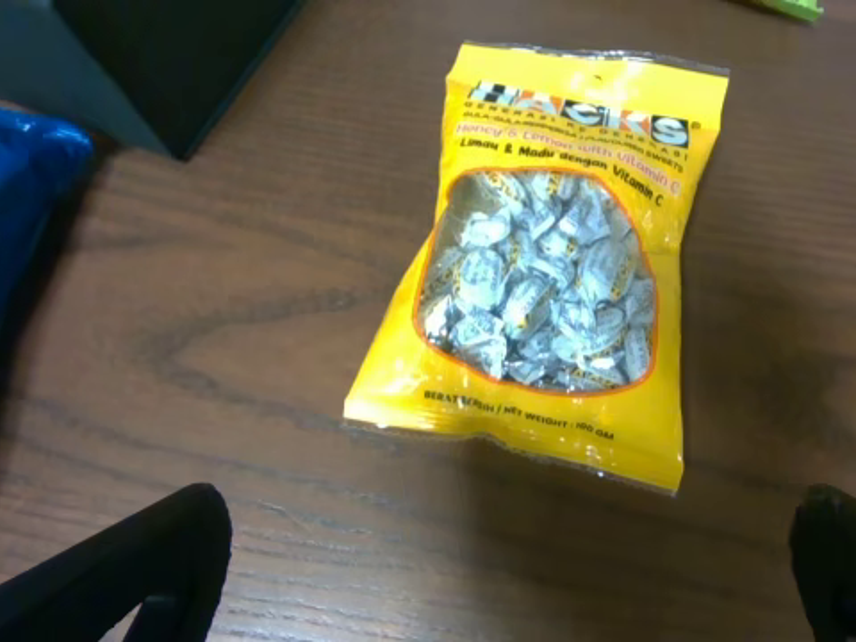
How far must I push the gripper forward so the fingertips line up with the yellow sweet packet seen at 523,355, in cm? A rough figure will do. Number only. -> 9
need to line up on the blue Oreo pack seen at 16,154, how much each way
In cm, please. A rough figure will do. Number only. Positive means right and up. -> (-18, +4)
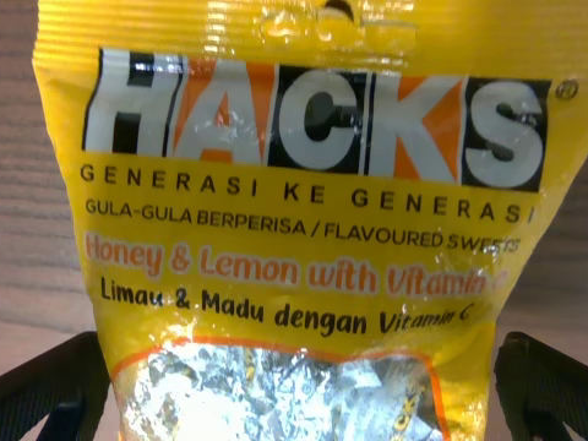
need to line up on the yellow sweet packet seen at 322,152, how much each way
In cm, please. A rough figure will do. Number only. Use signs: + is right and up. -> (+0, +5)
